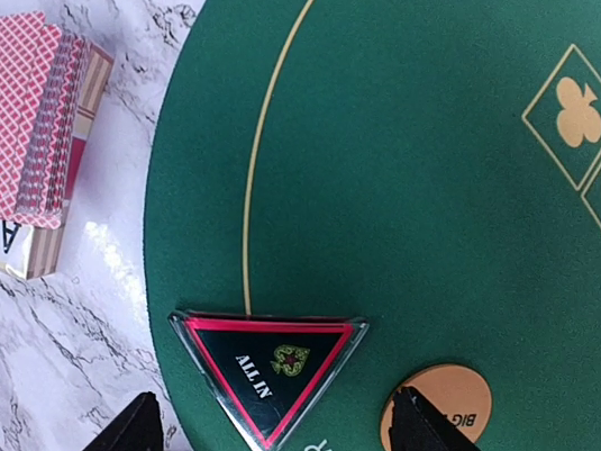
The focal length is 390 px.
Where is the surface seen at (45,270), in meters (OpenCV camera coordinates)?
(-0.097, 0.018, 0.125)

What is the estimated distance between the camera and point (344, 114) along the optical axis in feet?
0.439

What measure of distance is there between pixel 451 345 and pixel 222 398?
0.089 m

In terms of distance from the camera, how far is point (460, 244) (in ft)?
0.453

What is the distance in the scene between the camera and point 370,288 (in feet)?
0.450

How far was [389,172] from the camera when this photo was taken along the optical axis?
0.135 meters

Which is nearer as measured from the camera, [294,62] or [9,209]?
[9,209]

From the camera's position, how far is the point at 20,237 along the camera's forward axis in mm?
112

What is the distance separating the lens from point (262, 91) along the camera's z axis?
5.20 inches

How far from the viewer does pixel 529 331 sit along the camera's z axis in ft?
0.464

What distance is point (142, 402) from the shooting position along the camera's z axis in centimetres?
8.2

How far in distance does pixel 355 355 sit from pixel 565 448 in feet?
0.450

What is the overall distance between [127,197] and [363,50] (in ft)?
0.340

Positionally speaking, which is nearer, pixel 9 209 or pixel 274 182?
pixel 9 209

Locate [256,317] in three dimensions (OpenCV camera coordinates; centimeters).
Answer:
(-1.5, 3.2, 13.3)

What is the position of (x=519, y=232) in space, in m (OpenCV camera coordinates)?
(0.088, 0.003, 0.139)

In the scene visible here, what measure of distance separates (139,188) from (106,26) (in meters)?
0.070

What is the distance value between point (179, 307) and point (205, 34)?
0.102 m

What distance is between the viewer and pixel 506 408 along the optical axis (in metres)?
0.143

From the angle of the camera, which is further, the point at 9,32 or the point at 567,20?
the point at 567,20

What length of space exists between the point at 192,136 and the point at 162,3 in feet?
0.193
